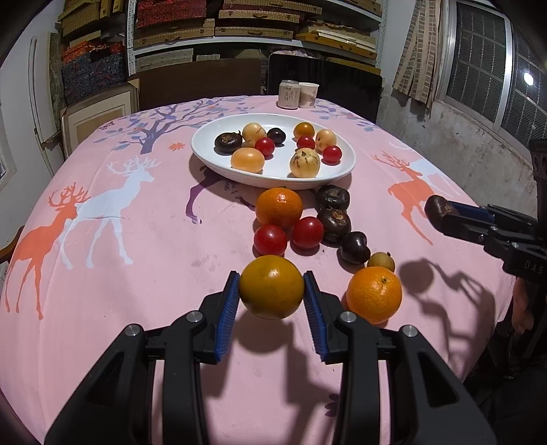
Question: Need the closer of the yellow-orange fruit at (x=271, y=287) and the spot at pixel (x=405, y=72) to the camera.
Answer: yellow-orange fruit at (x=271, y=287)

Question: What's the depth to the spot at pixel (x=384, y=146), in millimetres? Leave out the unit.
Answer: 428

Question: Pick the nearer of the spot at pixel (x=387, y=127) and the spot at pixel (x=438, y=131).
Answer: spot at pixel (x=438, y=131)

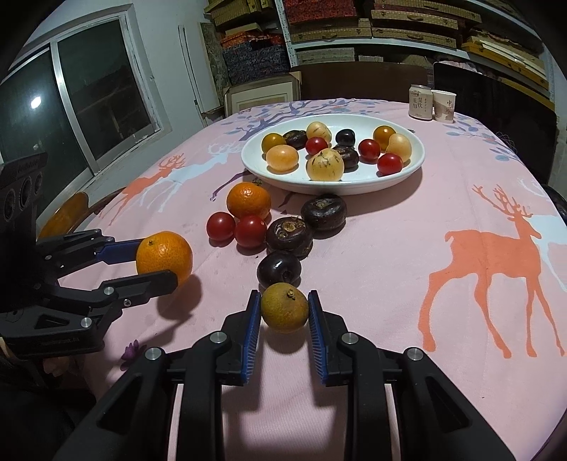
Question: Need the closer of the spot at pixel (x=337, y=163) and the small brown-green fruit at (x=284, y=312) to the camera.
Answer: small brown-green fruit at (x=284, y=312)

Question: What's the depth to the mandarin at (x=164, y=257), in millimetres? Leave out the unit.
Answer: 133

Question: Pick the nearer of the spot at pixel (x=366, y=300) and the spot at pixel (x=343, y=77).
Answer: spot at pixel (x=366, y=300)

